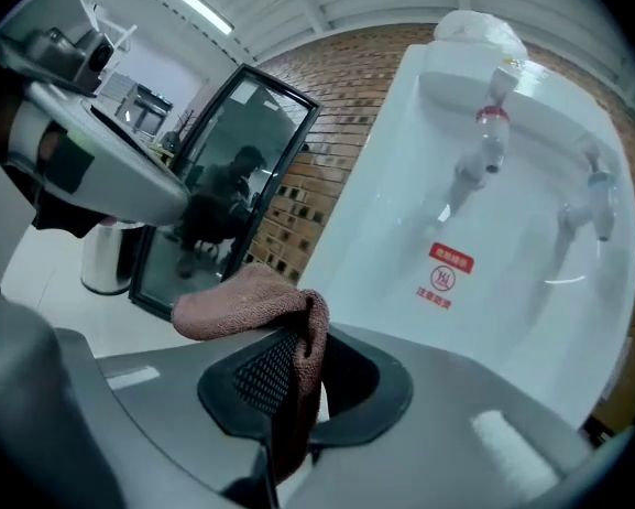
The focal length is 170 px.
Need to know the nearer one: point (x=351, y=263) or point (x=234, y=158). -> point (x=351, y=263)
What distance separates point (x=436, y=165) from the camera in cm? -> 11.5 centimeters
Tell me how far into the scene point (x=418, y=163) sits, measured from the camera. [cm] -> 12.1 centimeters
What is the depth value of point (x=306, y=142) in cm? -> 70.1 centimeters
